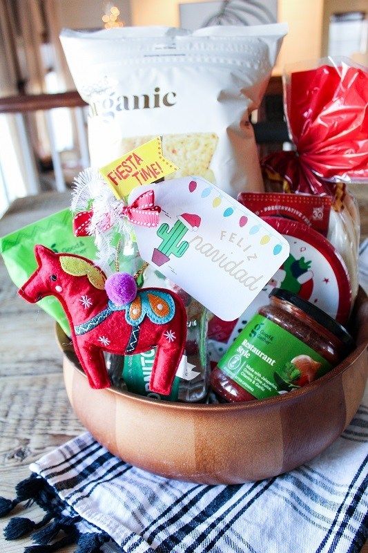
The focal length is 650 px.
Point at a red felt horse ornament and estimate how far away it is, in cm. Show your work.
Position in the image: (111, 317)
Opposite edges: (36, 270), (179, 361)
Size in pixels = √((179 - 36)² + (361 - 270)²) = 169 px
True size ≈ 13.4 cm
Depth = focal length · true size / size in pixels = 650 · 13.4 / 169 = 51.5 cm
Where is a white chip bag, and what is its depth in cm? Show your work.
Position in the image: (177, 94)
Opposite edges: (71, 71), (251, 110)
Size in pixels = √((251 - 71)² + (110 - 71)²) = 184 px
True size ≈ 18.7 cm
Depth = focal length · true size / size in pixels = 650 · 18.7 / 184 = 66.1 cm
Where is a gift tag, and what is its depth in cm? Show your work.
Position in the image: (210, 244)
Opposite edges: (135, 189), (264, 285)
Size in pixels = √((264 - 135)² + (285 - 189)²) = 161 px
True size ≈ 13.9 cm
Depth = focal length · true size / size in pixels = 650 · 13.9 / 161 = 56.1 cm
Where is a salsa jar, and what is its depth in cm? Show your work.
Position in the image: (279, 350)
Opposite edges: (212, 388), (333, 320)
Size in pixels = √((333 - 212)² + (388 - 320)²) = 139 px
True size ≈ 11.9 cm
Depth = focal length · true size / size in pixels = 650 · 11.9 / 139 = 55.6 cm
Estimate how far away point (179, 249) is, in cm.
56.2
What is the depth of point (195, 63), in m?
0.646
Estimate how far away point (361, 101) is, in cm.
65.3
